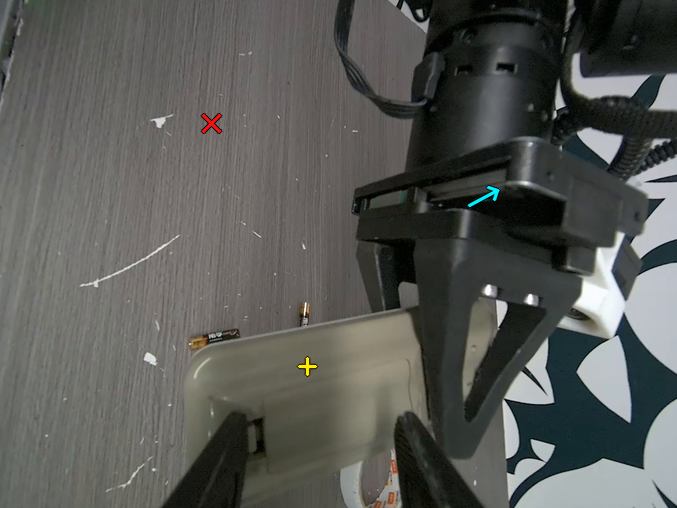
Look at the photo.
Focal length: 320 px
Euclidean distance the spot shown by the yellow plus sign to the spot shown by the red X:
28 centimeters
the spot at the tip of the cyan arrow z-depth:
10 centimeters
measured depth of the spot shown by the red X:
31 centimeters
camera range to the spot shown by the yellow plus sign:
11 centimeters
